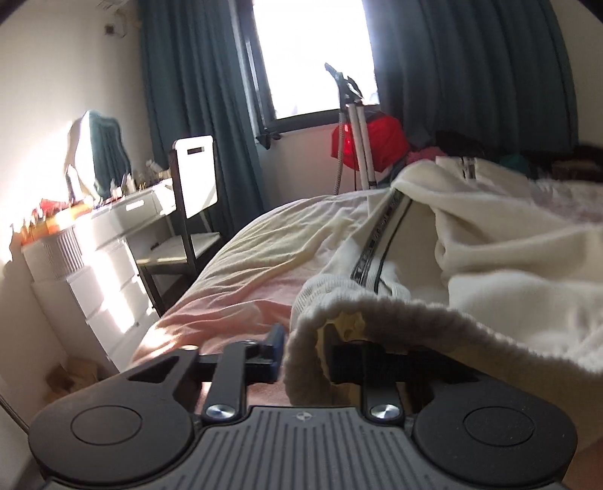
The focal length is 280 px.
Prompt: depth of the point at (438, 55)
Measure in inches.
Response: 45.8 in.

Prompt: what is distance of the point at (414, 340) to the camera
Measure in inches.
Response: 3.6 in.

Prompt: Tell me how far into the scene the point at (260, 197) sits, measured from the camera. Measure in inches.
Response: 68.0 in.

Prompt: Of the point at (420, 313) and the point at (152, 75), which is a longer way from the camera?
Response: The point at (152, 75).

